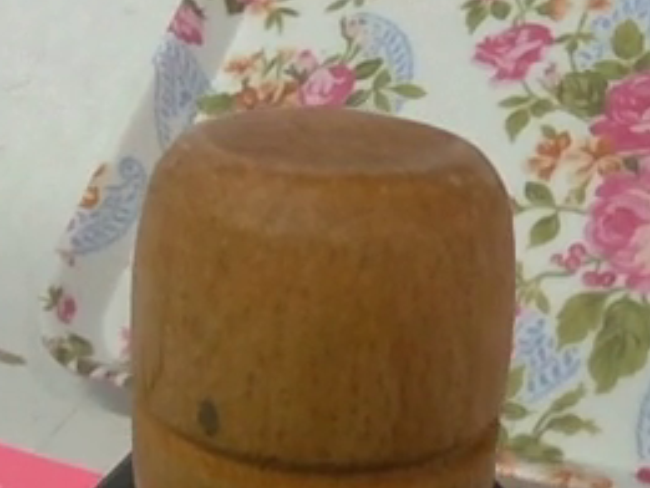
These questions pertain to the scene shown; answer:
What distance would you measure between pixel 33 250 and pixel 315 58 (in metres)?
0.09

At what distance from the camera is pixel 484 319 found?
0.08m

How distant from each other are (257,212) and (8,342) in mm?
213

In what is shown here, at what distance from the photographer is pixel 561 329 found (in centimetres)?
23.1

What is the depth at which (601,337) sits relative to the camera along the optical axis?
227 mm

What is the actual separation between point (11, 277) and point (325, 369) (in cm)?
22.7

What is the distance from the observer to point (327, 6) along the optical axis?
30.3 centimetres

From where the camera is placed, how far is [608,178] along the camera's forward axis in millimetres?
249

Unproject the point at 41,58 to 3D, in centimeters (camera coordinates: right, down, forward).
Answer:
(-8.5, -5.5, 32.7)

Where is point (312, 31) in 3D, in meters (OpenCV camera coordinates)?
(-0.003, -0.058, 0.300)

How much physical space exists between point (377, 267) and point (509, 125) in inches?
7.80

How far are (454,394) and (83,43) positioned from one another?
27.4cm

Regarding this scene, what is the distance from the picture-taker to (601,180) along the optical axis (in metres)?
0.25

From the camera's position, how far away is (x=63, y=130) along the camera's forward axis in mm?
308

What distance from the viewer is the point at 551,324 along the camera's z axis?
0.761 feet

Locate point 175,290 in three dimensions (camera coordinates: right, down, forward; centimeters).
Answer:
(-1.1, 0.3, 7.6)

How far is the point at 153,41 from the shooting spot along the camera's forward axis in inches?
12.55
